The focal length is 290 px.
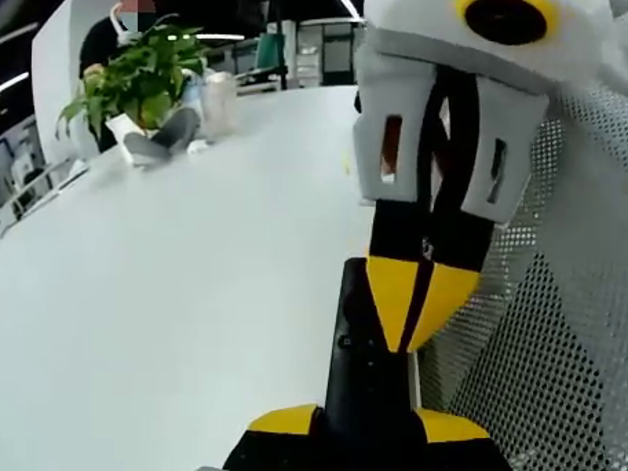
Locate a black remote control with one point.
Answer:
(364,371)

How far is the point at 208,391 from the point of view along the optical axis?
5.25 inches

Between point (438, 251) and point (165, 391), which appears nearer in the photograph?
point (438, 251)

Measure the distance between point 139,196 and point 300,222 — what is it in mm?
294

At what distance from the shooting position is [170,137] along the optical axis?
56.5cm

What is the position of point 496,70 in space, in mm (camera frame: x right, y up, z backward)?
(62, 63, -79)

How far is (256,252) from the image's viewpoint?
9.02 inches

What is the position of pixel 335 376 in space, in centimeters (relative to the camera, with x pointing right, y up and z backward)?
(0.7, -5.9, -11.2)

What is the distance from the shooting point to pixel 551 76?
0.065 meters

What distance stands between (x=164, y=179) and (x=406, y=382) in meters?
0.453

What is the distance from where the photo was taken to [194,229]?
0.900 ft

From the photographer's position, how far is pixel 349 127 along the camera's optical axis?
54.1cm

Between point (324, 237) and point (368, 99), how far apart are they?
0.145 metres

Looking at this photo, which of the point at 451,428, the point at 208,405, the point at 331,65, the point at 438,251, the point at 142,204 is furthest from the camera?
the point at 331,65

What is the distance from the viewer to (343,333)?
0.436 feet

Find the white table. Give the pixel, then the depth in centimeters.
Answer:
[164,322], 17.8 centimeters

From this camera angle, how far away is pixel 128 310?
191mm

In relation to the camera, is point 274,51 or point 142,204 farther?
point 274,51

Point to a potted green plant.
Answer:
(143,81)

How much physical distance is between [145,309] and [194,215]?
0.131 m
